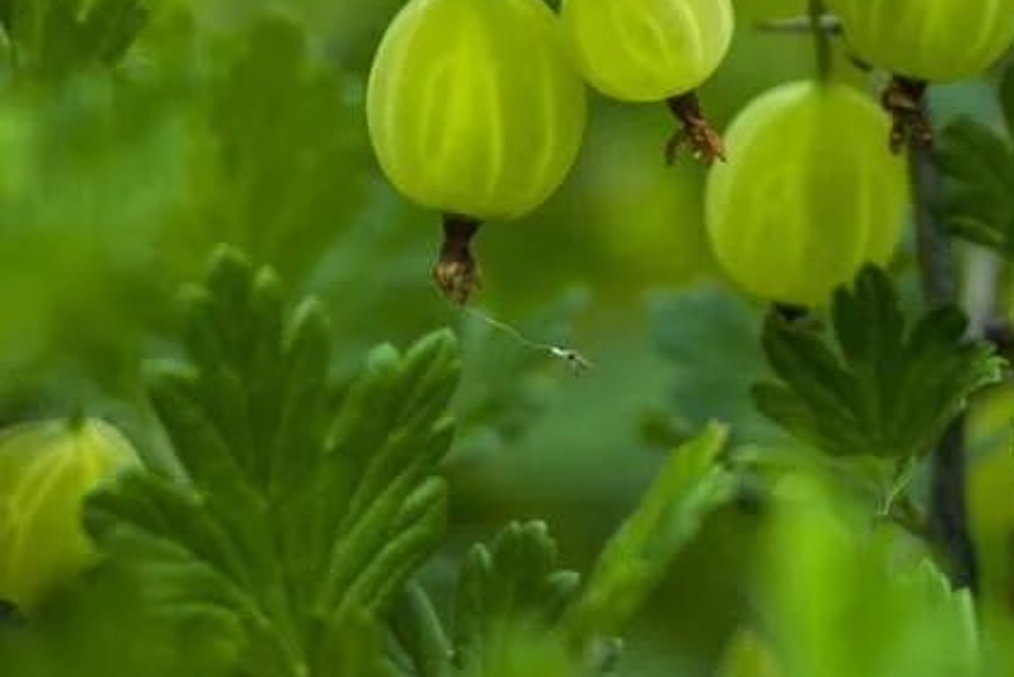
Can you tell how far the twig at (956, 428) is from the camera? Don't use digits.

Thirty-eight centimetres.

the point at (862, 377) vs the green leaf at (289, 505), which is further away

The point at (862, 377).

In the actual world, the twig at (956, 428) is how far from the point at (335, 241)? Don't use digits.

Six centimetres.

Give me the range from the camera to the gooseberry at (476, 100). Don't use digits.

Thirty-one centimetres.

depth of the point at (612, 474)
Don't use digits.

Fifty-one centimetres.

Of the two, the point at (335, 241) and the point at (411, 474), which one is farther back?

The point at (335, 241).

